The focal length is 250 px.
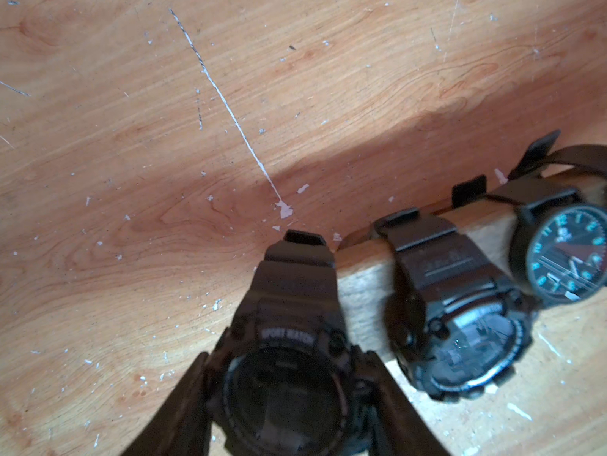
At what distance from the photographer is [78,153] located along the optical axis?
18.2 centimetres

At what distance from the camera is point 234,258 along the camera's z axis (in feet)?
0.622

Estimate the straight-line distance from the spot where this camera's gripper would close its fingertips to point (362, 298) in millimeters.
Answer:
40

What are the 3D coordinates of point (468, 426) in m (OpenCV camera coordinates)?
(0.119, 0.135, 0.199)

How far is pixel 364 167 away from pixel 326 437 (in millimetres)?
165

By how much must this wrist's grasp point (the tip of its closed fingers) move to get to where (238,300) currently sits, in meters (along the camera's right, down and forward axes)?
(-0.043, 0.003, 0.093)

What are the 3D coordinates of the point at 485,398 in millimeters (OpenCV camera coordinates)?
(132, 117, 201)

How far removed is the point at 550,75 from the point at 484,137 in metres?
0.073

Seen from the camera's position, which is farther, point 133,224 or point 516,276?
point 133,224

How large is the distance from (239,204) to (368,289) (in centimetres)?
11.9

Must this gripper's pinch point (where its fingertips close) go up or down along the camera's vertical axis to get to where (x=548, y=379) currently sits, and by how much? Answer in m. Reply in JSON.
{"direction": "down", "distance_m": 0.057}

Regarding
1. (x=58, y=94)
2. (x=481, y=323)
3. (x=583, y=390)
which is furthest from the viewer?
(x=583, y=390)

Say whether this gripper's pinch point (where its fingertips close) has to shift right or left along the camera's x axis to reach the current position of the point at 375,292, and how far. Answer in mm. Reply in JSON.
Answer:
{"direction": "right", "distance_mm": 36}

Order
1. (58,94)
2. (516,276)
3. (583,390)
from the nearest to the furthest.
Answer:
(516,276) < (58,94) < (583,390)

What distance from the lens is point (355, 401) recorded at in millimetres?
72

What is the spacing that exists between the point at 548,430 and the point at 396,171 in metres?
0.210

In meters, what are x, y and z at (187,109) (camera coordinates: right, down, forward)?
(-0.090, -0.086, 0.190)

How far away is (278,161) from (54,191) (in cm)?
17.2

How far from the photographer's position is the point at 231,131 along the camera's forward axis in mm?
192

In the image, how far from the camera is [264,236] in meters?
0.192

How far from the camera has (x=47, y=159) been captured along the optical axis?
18.0cm

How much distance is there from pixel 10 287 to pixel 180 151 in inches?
6.18

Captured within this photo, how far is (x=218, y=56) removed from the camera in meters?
0.193

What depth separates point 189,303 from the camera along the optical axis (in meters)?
0.186

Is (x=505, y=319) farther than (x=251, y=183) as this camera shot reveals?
No

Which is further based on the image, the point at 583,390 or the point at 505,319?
the point at 583,390

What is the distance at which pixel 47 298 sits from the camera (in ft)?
0.583
